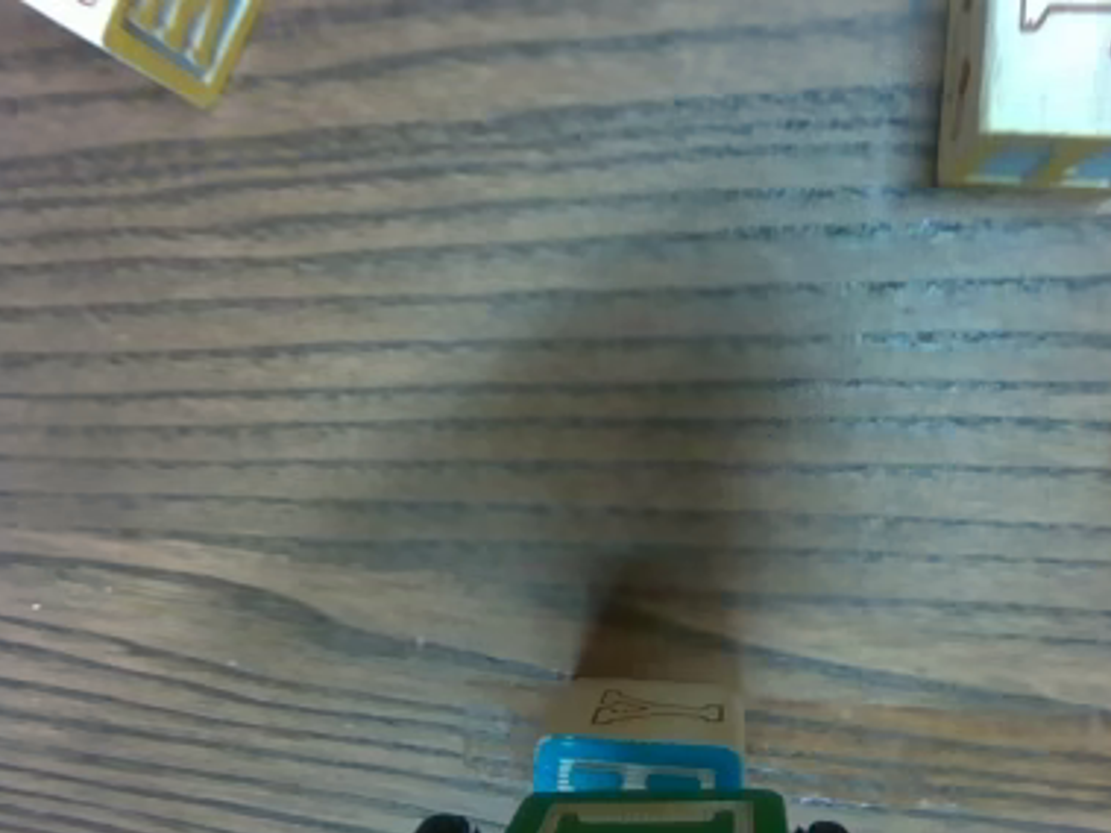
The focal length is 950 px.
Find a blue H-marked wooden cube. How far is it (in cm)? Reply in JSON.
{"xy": [637, 734], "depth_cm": 13.7}
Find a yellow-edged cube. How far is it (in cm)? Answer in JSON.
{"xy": [1080, 74], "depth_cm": 12.0}
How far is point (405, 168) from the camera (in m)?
0.157
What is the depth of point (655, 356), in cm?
15.8
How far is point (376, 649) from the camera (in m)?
0.167
